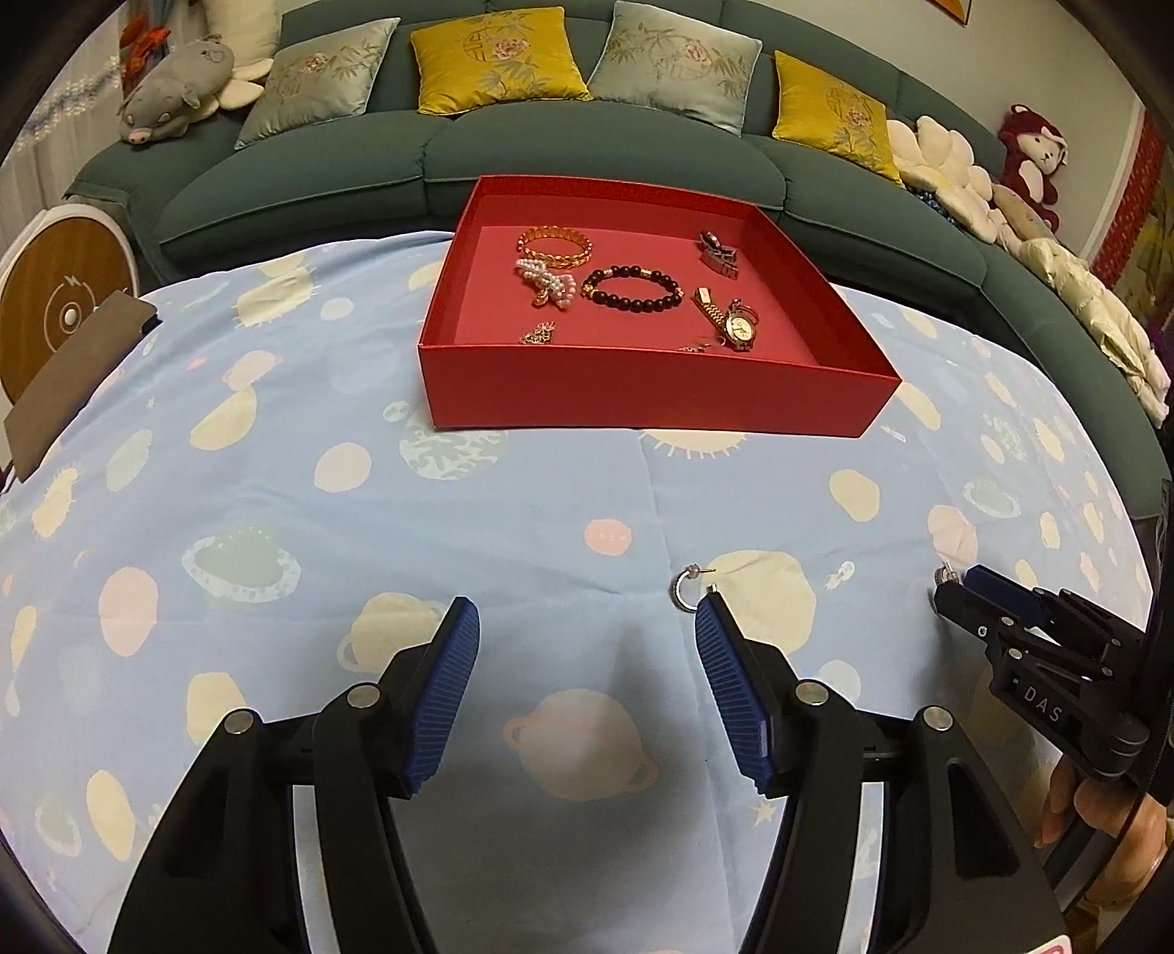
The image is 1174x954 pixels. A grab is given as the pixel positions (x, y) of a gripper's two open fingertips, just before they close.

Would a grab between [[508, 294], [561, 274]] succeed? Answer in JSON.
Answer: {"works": true}

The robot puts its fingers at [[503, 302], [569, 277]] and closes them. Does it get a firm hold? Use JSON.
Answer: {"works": true}

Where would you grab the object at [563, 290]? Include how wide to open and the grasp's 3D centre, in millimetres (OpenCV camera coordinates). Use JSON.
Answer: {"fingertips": [[550, 321], [550, 269]], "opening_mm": 65, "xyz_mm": [-25, -127, 268]}

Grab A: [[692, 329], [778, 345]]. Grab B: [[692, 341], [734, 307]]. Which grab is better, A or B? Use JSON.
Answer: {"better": "A", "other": "slips"}

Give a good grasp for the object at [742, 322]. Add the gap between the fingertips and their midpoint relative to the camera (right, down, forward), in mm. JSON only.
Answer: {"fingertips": [[692, 327], [777, 345]], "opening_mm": 59, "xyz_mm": [93, -99, 265]}

